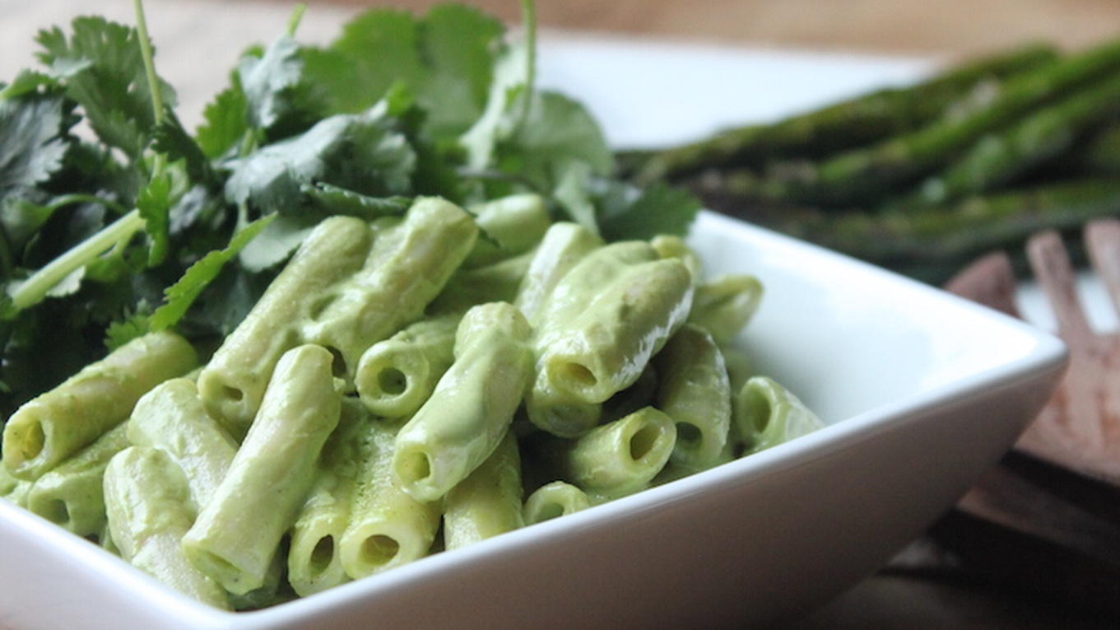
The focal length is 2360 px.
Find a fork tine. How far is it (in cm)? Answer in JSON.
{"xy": [1057, 283], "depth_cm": 50.4}
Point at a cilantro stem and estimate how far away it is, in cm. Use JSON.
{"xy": [146, 50], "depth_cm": 40.9}
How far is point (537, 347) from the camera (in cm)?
37.1
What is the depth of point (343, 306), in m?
0.380
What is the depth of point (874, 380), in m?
0.419
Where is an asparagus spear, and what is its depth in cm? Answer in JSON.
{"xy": [939, 134], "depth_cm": 72.1}
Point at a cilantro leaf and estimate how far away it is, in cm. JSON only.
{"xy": [326, 162], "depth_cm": 40.3}
